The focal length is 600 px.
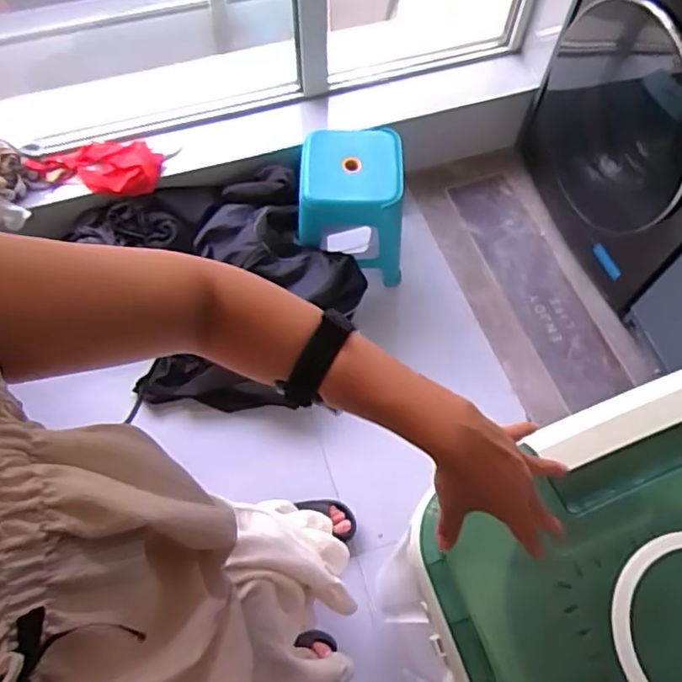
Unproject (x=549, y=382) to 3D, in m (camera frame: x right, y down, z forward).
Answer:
(0.522, 0.104, 1.495)

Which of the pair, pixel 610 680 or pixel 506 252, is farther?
pixel 506 252

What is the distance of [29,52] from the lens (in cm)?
168.9

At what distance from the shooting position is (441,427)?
40.1 centimetres

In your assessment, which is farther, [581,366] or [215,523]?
[581,366]

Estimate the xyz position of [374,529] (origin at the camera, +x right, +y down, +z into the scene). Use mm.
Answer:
(75, 423, 1342)

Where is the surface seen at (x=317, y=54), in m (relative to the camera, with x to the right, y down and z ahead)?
(-0.063, -0.754, 1.571)

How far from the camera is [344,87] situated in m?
1.56

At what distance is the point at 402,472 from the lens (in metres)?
1.36

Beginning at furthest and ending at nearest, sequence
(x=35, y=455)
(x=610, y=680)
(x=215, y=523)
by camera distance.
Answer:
(x=610, y=680), (x=215, y=523), (x=35, y=455)

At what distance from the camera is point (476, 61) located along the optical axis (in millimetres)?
1652

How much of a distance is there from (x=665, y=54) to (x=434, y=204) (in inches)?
26.86

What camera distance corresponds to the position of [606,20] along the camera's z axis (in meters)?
1.50

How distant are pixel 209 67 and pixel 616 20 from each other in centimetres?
106.8

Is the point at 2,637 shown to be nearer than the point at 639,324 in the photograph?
Yes

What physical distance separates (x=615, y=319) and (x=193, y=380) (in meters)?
1.09

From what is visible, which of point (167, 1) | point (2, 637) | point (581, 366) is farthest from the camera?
point (167, 1)

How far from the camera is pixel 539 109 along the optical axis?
5.361 feet

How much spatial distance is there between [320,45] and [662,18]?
2.665ft

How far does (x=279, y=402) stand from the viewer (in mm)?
1421

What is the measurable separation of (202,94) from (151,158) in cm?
31.4

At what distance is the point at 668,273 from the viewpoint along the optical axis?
133.7 centimetres

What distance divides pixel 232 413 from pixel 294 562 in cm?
86.2
